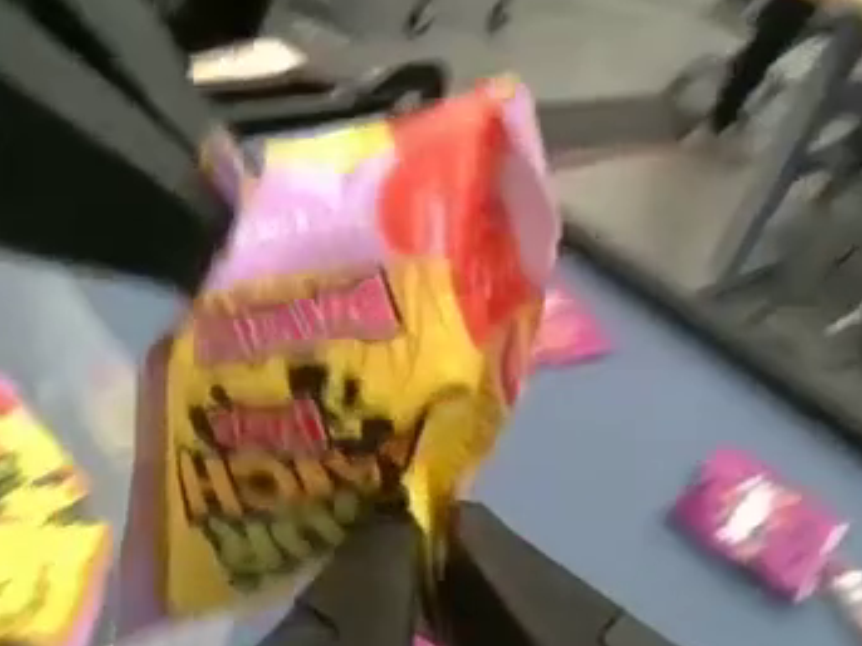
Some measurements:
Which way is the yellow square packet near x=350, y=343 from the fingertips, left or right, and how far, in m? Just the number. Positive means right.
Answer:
-0.012
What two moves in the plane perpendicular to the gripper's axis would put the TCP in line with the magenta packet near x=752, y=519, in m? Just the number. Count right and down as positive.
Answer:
(0.183, 0.142)
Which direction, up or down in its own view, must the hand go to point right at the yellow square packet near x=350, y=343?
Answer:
up
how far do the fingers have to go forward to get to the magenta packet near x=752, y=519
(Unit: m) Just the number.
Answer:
0.258
